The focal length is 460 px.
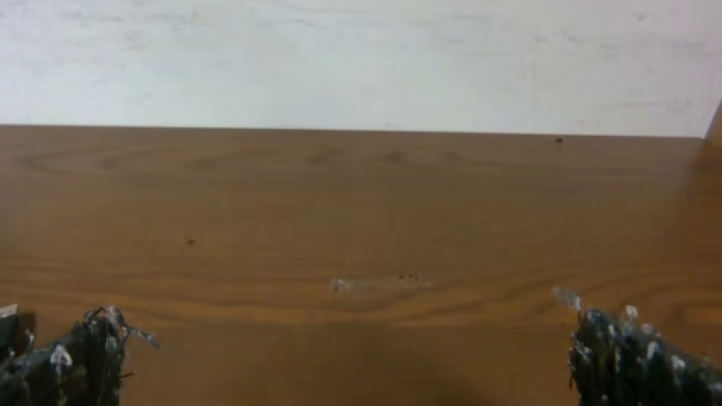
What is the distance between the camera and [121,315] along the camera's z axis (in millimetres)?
316

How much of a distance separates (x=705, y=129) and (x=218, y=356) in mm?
721

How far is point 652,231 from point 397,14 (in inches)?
14.27

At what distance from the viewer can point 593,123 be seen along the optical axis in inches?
25.46

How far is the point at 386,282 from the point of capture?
14.53 inches

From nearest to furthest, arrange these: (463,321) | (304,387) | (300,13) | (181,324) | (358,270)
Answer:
1. (304,387)
2. (181,324)
3. (463,321)
4. (358,270)
5. (300,13)

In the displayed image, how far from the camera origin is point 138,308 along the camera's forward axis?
323 millimetres

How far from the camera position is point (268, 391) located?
277 millimetres

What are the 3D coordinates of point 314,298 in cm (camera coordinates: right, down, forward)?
(-3.5, 7.3, 34.6)

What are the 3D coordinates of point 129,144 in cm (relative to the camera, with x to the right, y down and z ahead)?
(-28.6, -7.2, 54.3)

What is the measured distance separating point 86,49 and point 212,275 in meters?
0.372

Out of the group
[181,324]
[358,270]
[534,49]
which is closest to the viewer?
[181,324]

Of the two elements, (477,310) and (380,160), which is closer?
(477,310)

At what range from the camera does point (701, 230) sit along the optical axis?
46.8cm

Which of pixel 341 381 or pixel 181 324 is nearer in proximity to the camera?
pixel 341 381

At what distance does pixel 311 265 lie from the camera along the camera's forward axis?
37.9 cm

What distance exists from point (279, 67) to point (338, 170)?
16.0 centimetres

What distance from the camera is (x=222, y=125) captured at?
0.599 meters

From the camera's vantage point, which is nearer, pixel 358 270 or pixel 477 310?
pixel 477 310

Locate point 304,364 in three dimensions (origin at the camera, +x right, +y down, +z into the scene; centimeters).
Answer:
(-3.7, 10.4, 29.4)

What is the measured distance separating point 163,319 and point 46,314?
0.273ft

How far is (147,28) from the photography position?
0.527m

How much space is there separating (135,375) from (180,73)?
401mm
